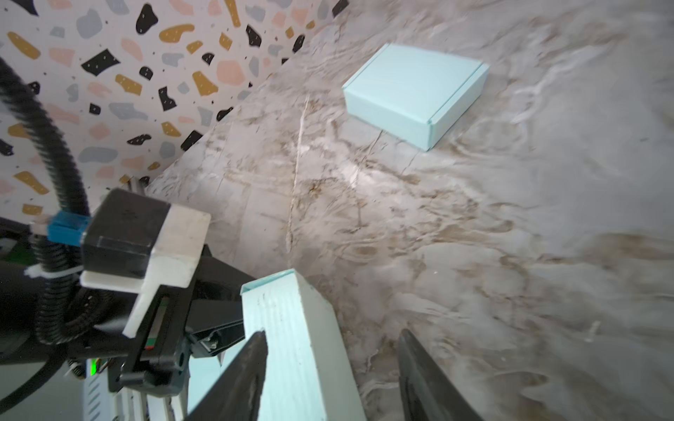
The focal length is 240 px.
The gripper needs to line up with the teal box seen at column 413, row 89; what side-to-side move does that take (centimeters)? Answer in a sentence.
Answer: Laterally, the teal box seen at column 413, row 89 lies away from the gripper tips by 10.5 centimeters right.
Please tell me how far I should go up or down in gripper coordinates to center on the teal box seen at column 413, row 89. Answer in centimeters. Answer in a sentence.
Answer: The gripper's vertical error to the teal box seen at column 413, row 89, expressed in its own frame, is 7.8 centimeters up.
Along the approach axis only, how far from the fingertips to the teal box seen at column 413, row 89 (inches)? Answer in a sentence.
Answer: The along-axis distance from the fingertips to the teal box seen at column 413, row 89 works out to 10.4 inches.
